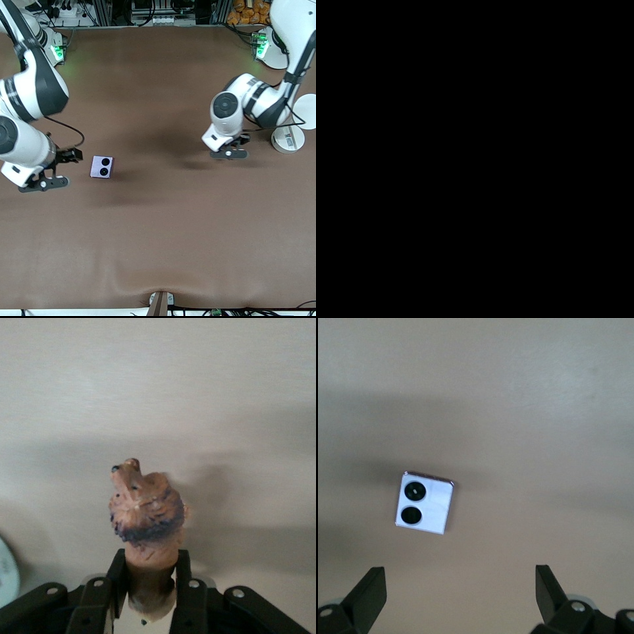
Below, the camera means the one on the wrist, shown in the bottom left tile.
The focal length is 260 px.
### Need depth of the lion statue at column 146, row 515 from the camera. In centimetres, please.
About 10.3 cm.

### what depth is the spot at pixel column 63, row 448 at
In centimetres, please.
About 20.3 cm.

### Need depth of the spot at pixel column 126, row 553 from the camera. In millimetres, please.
About 132 mm.

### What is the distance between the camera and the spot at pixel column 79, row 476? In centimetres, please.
About 20.5 cm.

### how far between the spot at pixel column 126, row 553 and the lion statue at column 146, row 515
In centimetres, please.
About 3.9 cm.

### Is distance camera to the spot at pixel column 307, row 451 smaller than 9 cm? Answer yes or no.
No.

